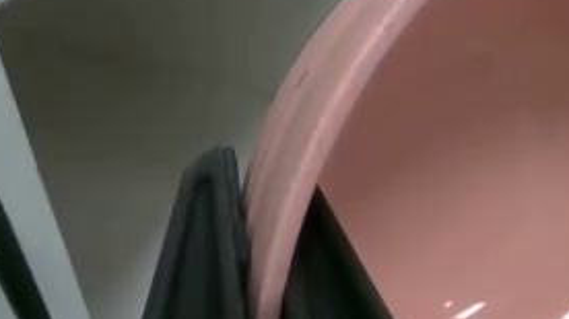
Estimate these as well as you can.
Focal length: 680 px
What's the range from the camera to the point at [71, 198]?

53.5 cm

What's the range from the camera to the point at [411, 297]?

17.2 cm

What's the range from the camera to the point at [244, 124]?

68.4 cm

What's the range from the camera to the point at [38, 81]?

73.5 cm

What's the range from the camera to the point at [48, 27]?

72.8 cm

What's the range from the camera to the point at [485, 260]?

17.9 cm

